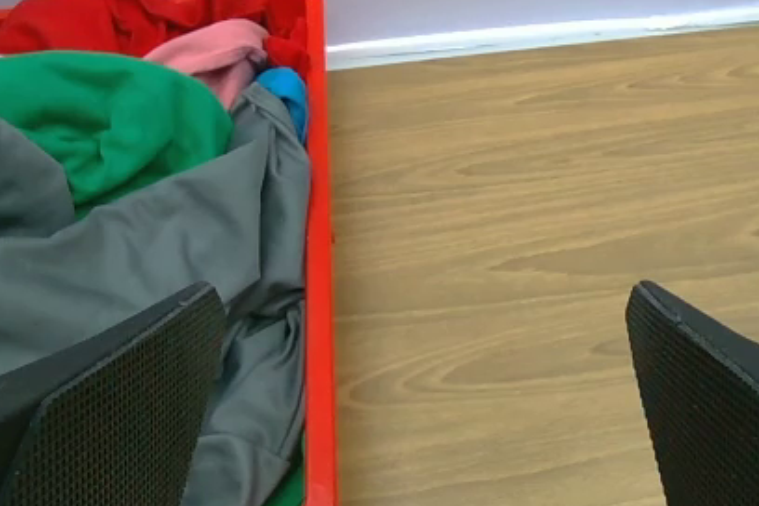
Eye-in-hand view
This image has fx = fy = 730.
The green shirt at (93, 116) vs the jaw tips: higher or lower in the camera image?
Higher
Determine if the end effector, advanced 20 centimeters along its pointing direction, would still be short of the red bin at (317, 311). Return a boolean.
False
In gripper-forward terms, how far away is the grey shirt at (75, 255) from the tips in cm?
Approx. 11.9 centimeters
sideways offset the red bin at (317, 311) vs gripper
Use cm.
6.4 centimeters left
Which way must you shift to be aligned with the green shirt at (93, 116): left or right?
Left
